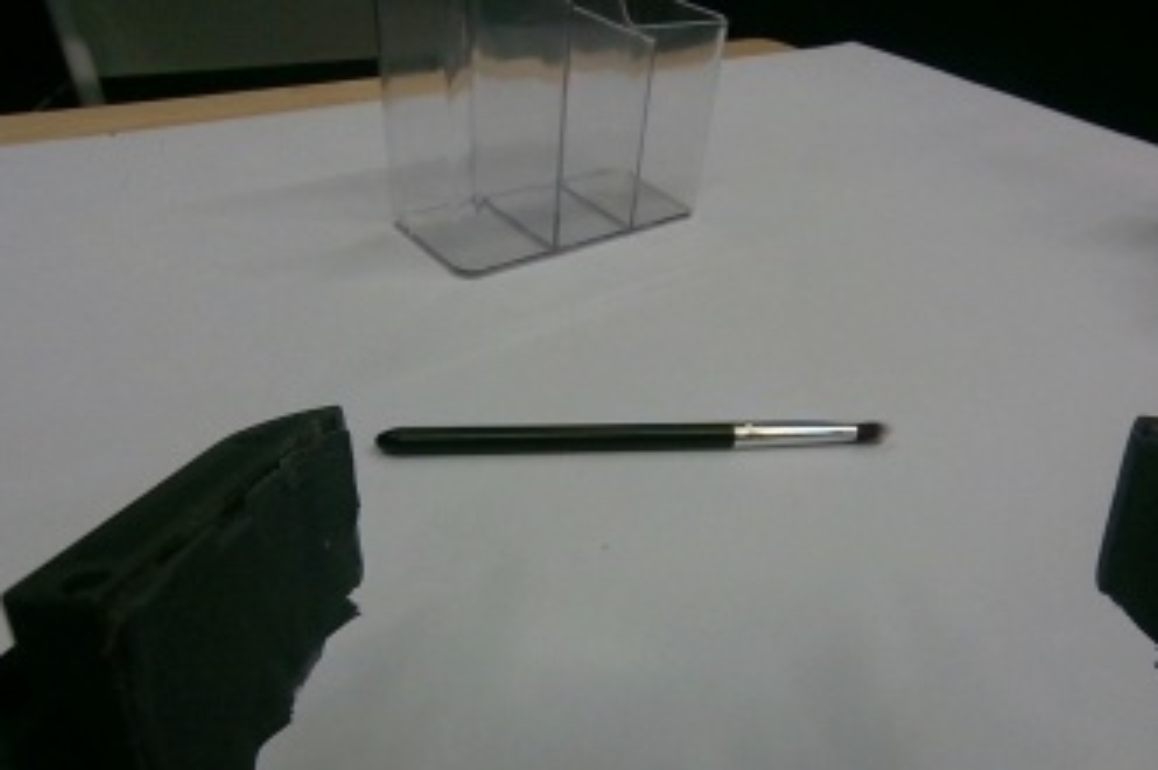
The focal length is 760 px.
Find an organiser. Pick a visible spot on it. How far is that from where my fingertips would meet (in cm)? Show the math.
Where the fingertips would meet: pixel (722, 463), depth ≈ 11.4 cm
Organiser: pixel (551, 124), depth ≈ 27.7 cm
Ahead = object depth - fingertip depth = 27.7 - 11.4 = 16.3 cm
Right of the fingertips ≈ -4.9 cm
Down from the fingertips ≈ -11.3 cm
Straight-line distance = √(ahead² + right² + down²) = √(16.3² + (-4.9)² + (-11.3)²) = 20.4 cm
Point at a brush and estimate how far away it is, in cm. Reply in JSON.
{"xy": [627, 435], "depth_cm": 22.6}
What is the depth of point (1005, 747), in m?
0.17
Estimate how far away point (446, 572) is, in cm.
18.4
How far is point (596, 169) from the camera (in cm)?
30.3
